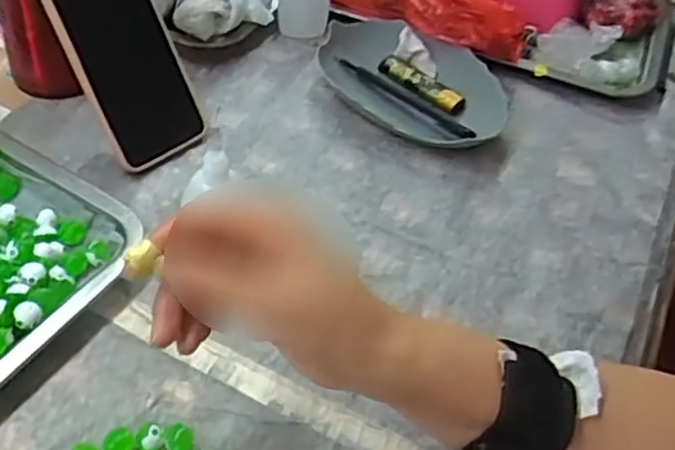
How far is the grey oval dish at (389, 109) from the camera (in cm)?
61.3
